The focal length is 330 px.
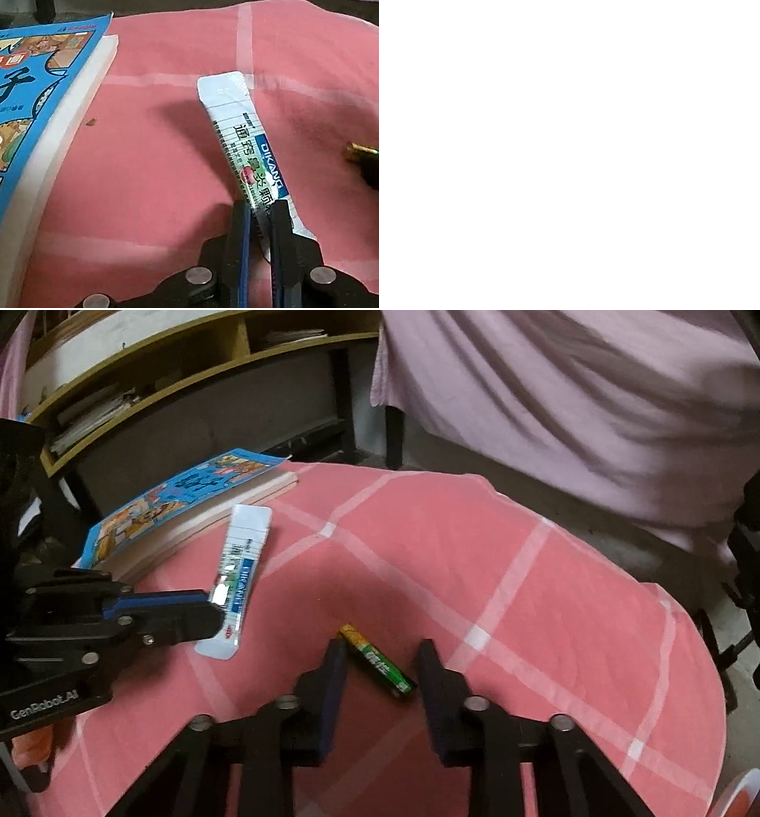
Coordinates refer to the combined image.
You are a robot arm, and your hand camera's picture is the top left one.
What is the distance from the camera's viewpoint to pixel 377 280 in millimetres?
105

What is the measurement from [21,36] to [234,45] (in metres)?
0.136

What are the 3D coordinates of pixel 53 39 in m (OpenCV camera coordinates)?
(-0.083, -0.064, 0.175)

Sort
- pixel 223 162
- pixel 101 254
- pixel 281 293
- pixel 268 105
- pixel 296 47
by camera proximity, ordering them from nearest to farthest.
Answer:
pixel 281 293 < pixel 101 254 < pixel 223 162 < pixel 268 105 < pixel 296 47

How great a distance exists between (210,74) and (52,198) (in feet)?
0.336

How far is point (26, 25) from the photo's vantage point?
39.08 inches

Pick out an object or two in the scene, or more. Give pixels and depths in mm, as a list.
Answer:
- white sachet wrapper [248,146]: 126 mm
- battery [358,150]: 142 mm
- pink checked cloth [157,163]: 138 mm

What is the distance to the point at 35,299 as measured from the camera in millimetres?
102

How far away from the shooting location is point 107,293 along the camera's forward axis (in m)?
0.105

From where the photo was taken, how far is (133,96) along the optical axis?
168mm

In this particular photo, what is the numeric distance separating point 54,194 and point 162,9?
95.8 cm

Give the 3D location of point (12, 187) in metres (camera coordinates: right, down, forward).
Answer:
(-0.064, 0.013, 0.105)

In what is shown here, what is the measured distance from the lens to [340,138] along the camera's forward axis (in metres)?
0.152

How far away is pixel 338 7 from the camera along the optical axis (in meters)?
0.902

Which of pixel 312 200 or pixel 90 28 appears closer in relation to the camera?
pixel 312 200

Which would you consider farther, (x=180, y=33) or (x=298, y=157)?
(x=180, y=33)

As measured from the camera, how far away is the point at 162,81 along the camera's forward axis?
173mm
